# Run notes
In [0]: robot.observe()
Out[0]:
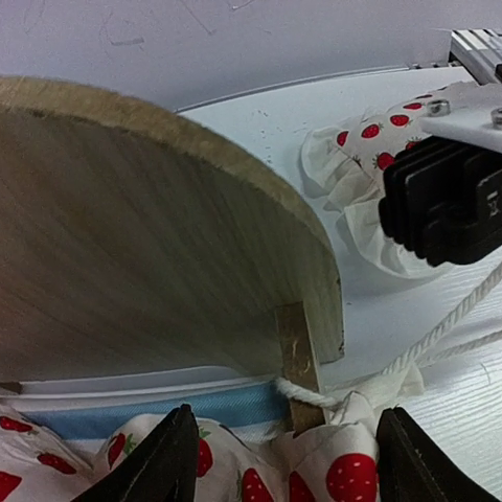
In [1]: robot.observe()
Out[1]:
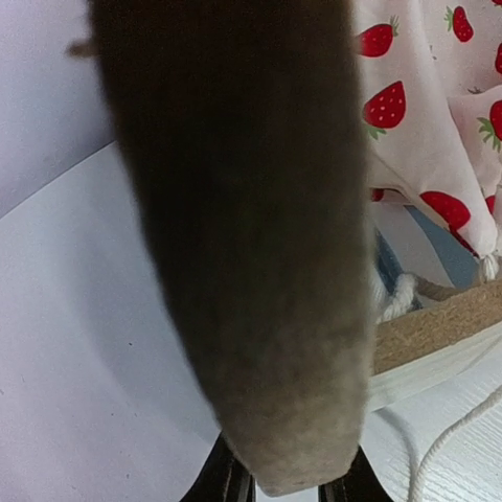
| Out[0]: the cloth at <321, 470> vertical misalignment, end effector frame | down 5mm |
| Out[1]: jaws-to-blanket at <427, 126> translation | right 42mm / up 78mm / forward 45mm |
